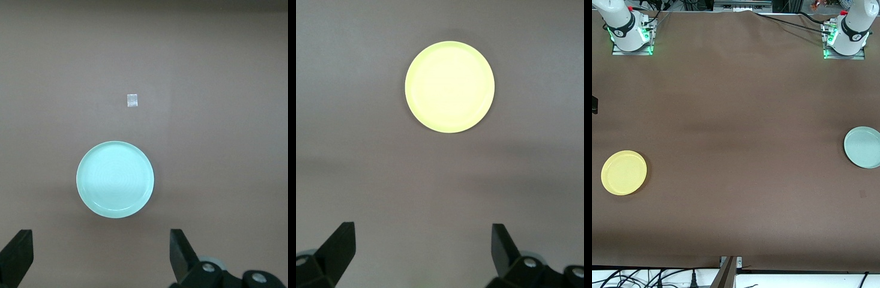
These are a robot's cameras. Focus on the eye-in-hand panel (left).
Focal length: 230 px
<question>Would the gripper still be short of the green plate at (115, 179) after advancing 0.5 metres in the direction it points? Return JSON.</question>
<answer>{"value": false}</answer>
